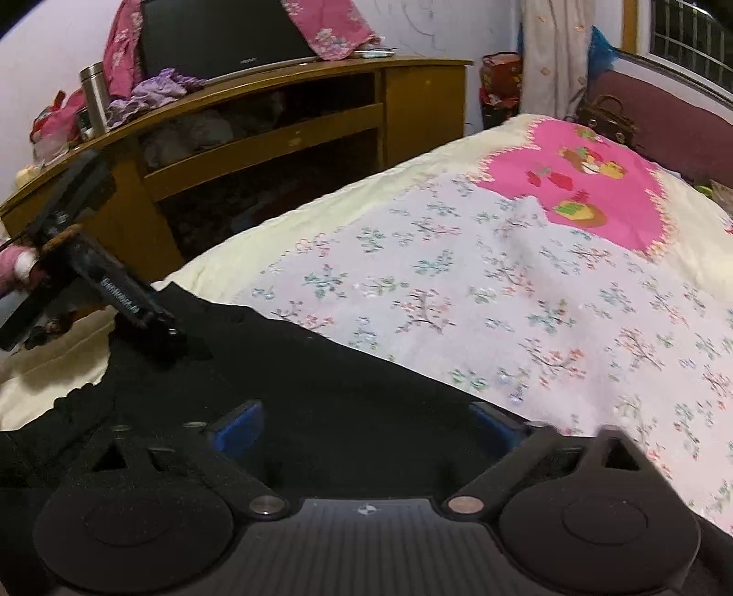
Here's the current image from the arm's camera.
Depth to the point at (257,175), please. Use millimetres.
975 millimetres
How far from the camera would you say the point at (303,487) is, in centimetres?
17.8 centimetres
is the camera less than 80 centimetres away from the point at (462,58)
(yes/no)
No
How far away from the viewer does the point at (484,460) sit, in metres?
0.185 metres
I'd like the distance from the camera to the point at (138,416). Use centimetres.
20.5 centimetres
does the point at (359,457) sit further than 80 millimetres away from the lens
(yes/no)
Yes
